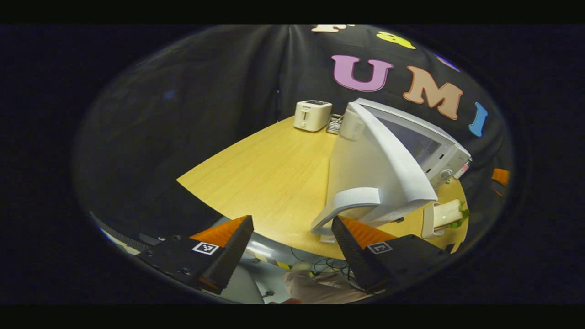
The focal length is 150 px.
Q1. What's the camera depth reading for the open door seen at 365,169? Roughly is fine.
A1. 6 inches.

Q2. For this image, determine the depth of the spot at 280,103. Roughly is fine.
A2. 33 inches.

Q3. How far back is the spot at 196,159 relative to the spot at 263,176, as seen by the camera? Roughly is fine.
A3. 6 inches.

Q4. What is the Euclidean distance between the spot at 291,173 and the open door seen at 365,169? Roughly is fine.
A4. 11 inches.

Q5. Of the spot at 259,118 and the spot at 264,154, which is a longer way from the camera?
A5. The spot at 259,118.

Q6. How long would a straight line from the spot at 263,176 to the spot at 280,103 be? Roughly is fine.
A6. 26 inches.

